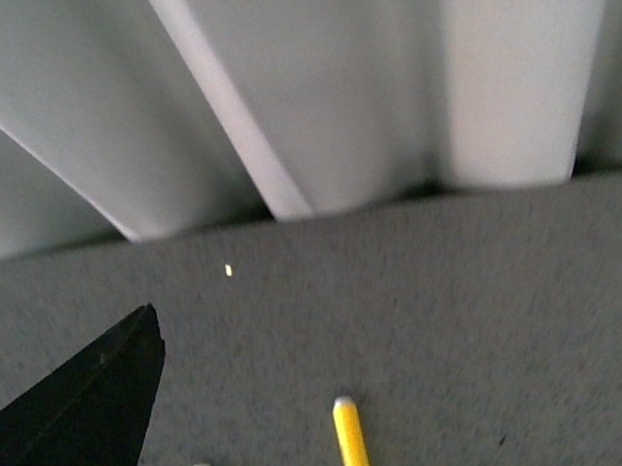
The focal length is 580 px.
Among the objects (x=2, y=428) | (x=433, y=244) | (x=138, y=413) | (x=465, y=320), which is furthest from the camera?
(x=433, y=244)

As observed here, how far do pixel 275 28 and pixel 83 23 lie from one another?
0.392ft

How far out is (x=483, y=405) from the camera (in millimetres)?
389

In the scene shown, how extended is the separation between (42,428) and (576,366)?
0.382 m

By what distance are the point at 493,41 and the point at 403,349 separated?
22.3 centimetres

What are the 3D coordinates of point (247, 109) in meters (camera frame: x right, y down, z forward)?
(-0.038, -0.075, 0.346)

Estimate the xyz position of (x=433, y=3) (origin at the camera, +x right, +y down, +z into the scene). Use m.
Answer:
(0.068, -0.128, 0.312)

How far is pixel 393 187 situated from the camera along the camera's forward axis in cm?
49.1

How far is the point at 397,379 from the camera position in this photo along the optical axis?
1.356ft

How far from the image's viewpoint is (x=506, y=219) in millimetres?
450

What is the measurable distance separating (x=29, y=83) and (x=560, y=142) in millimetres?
345

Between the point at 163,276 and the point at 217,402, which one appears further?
the point at 163,276

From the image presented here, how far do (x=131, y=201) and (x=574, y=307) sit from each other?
1.125ft

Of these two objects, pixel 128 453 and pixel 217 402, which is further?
pixel 217 402

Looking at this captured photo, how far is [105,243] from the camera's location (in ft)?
1.832

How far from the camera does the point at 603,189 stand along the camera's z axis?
1.444 feet

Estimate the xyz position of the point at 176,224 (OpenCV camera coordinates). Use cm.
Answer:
(-11.7, -0.8, 51.3)

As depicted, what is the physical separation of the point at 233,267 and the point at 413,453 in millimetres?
207

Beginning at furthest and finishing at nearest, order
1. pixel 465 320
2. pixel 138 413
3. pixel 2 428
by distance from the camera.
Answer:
pixel 465 320
pixel 138 413
pixel 2 428

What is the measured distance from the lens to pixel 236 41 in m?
0.299

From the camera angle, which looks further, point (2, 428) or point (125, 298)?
point (125, 298)

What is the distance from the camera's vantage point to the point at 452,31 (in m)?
0.320

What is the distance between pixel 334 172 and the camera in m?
0.437
